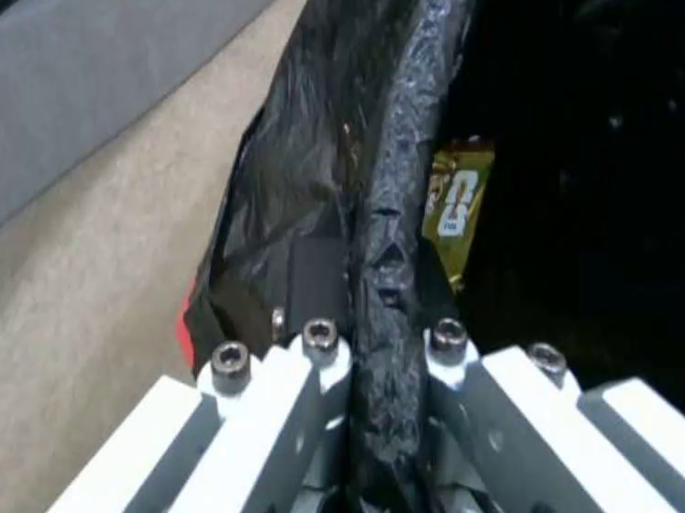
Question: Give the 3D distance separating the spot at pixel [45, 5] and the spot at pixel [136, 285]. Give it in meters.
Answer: 0.24 m

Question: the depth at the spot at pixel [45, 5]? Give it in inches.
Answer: 17 in

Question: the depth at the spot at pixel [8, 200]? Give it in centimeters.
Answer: 49 cm

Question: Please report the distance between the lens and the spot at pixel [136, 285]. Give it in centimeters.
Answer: 50 cm

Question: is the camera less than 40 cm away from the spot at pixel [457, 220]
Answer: Yes

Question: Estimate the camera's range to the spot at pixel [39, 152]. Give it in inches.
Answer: 19 in

